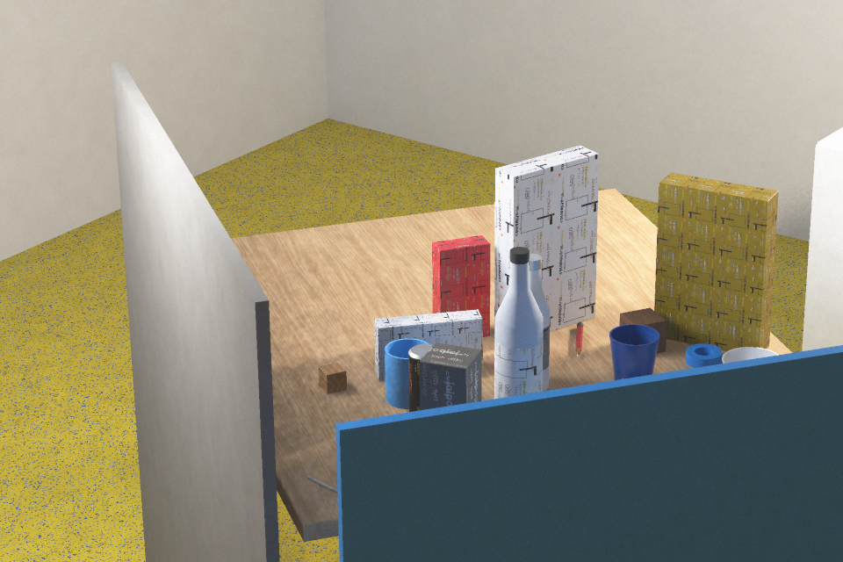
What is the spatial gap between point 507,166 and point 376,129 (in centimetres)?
317.7

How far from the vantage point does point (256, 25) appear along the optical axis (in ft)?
21.668

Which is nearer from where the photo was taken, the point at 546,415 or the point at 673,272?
the point at 546,415

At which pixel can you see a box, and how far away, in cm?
(551, 228), 377.5 cm

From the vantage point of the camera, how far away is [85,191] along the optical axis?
6184 millimetres

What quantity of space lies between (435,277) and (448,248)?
0.216 ft

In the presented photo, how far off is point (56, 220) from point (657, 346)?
2.880m

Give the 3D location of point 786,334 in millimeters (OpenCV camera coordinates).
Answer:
(909, 132, 5518)

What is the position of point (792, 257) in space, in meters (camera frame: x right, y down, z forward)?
(0.997, -0.063, 5.952)

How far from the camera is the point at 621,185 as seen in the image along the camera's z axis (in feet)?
20.920

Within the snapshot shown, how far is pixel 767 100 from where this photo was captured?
5.982m

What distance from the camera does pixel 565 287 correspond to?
384.0cm

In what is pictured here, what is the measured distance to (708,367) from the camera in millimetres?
3069

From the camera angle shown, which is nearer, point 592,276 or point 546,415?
point 546,415

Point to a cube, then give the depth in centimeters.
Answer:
[332, 378], 363.8 centimeters

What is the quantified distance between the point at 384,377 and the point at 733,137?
103.59 inches

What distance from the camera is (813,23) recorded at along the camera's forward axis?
5815mm

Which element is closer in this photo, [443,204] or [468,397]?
[468,397]

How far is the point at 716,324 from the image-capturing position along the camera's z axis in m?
3.767
